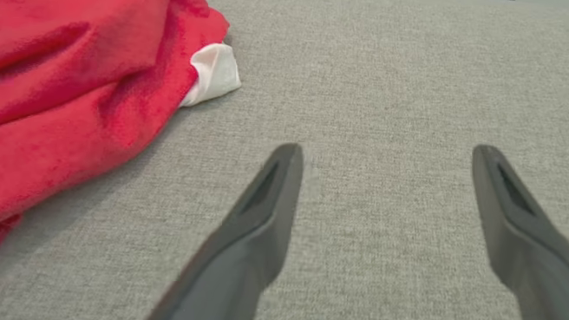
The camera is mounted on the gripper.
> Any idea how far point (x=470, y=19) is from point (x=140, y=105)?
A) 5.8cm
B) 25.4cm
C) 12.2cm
B) 25.4cm
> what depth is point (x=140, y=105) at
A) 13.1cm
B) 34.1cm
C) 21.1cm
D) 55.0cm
C) 21.1cm
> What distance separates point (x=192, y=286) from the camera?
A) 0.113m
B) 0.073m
B) 0.073m
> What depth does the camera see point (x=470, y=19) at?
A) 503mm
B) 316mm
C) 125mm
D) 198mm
B) 316mm
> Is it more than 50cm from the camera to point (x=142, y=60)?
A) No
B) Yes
A) No
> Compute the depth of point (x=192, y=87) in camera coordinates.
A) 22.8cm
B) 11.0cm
A) 22.8cm
